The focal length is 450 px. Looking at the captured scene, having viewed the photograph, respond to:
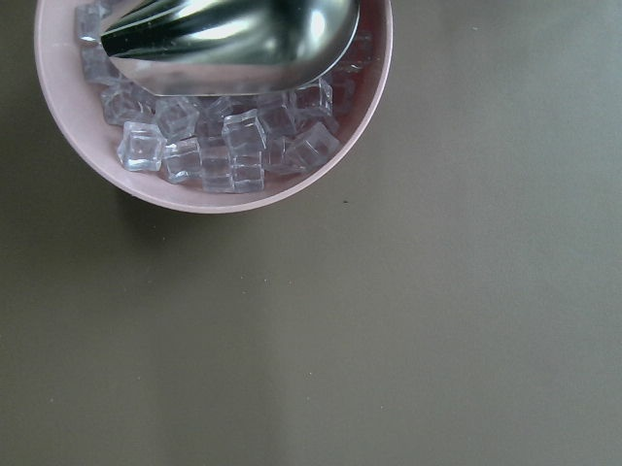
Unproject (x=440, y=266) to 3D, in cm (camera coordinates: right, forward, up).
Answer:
(9.8, 34.2, -2.7)

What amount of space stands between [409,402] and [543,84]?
0.263m

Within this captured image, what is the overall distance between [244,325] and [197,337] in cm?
3.7

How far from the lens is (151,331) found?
345mm

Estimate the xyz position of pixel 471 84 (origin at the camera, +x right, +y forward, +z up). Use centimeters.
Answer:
(12.1, 34.2, 11.2)

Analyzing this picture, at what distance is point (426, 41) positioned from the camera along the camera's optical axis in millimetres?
343

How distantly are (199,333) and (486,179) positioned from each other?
248mm

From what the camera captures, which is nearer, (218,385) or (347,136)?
(347,136)

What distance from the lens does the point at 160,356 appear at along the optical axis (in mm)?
345

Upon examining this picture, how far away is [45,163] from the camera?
13.65 inches

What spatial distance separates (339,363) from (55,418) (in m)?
0.223

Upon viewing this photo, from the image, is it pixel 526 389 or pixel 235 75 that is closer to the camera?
pixel 235 75

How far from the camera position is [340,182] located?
1.125 ft

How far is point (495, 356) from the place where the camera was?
34.1 centimetres

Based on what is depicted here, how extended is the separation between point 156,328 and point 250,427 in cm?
10.4

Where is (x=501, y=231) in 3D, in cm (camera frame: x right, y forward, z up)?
(14.3, 34.1, 0.0)

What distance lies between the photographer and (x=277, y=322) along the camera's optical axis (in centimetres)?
34.4

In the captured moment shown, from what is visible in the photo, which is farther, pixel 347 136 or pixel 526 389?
pixel 526 389

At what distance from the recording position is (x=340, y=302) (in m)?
0.343

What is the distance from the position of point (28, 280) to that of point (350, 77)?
285 millimetres

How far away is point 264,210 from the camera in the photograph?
34.3cm
